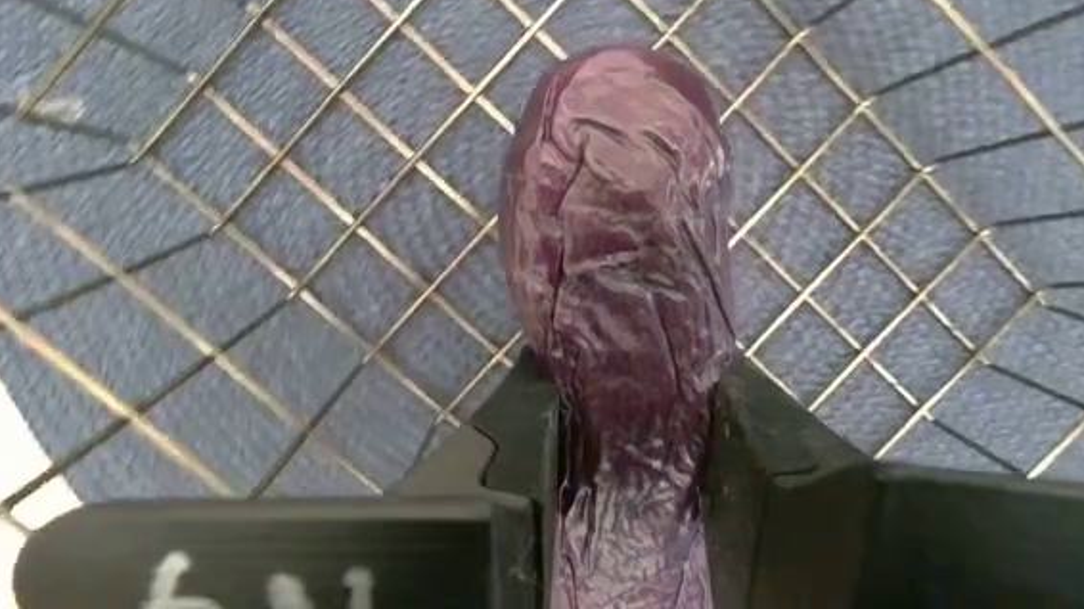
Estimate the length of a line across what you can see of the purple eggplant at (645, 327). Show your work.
Real size ≈ 2.9 cm
Edges: (526, 333), (732, 324)
Size in pixels = √((732 − 526)² + (333 − 324)²) = 206 px
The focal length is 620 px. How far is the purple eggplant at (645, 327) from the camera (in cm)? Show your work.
Distance = focal length × real size / size in pixels = 620 × 2.9 / 206 = 8.7 cm
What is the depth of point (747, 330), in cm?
19.4
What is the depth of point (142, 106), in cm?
17.4
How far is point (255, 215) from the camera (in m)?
0.18
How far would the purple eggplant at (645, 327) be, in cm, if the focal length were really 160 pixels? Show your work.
Distance = focal length × real size / size in pixels = 160 × 2.9 / 206 = 2.3 cm
